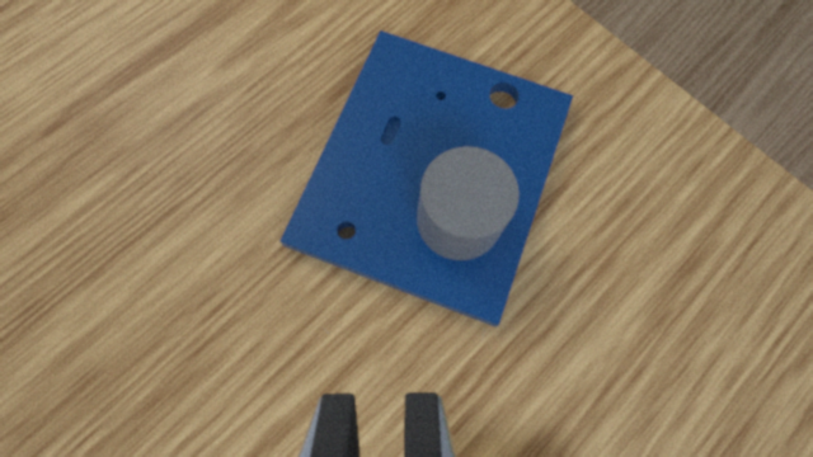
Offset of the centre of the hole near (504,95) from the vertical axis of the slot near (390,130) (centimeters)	7.0
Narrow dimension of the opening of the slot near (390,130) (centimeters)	0.7
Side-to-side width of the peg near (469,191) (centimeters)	4.6
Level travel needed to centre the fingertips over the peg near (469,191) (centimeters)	10.4
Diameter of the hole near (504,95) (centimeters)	1.7
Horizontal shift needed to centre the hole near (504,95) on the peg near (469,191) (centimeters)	8.1
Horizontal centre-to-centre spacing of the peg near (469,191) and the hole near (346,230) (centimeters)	6.0
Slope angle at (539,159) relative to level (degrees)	0
